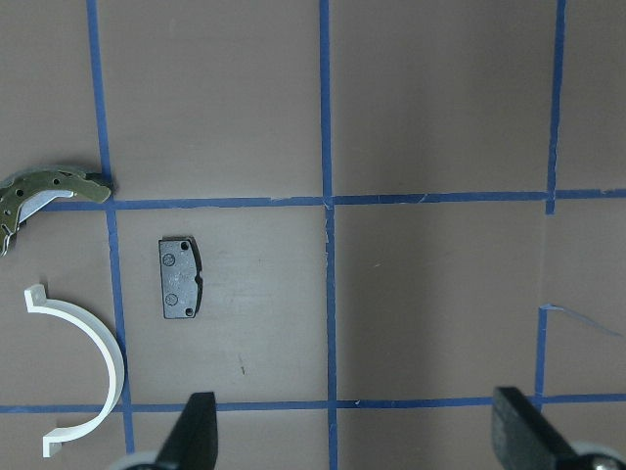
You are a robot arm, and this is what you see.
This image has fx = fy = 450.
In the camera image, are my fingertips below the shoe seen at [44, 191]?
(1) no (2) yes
(2) yes
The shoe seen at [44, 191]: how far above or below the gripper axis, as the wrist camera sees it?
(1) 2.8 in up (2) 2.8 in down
(1) 2.8 in up
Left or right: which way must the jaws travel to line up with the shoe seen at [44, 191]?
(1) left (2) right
(1) left
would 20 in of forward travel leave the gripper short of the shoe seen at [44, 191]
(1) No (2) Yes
(1) No
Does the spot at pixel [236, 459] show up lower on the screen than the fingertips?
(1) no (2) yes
(2) yes
